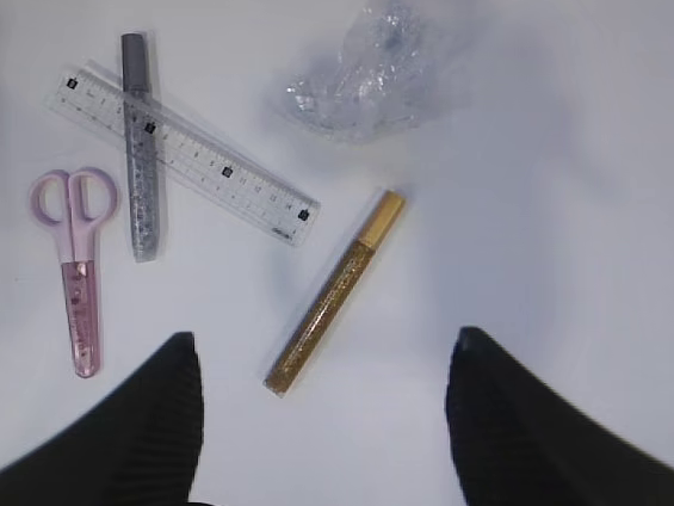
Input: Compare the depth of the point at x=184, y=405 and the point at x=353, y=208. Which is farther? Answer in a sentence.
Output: The point at x=353, y=208 is further away.
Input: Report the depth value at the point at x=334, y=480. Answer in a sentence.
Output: The point at x=334, y=480 sits about 341 mm away.
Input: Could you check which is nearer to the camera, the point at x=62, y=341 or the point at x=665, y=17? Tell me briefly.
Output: The point at x=665, y=17, I think.
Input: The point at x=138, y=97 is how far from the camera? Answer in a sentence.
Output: The depth is 332 mm.
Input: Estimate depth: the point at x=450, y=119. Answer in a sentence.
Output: It's roughly 318 mm from the lens.
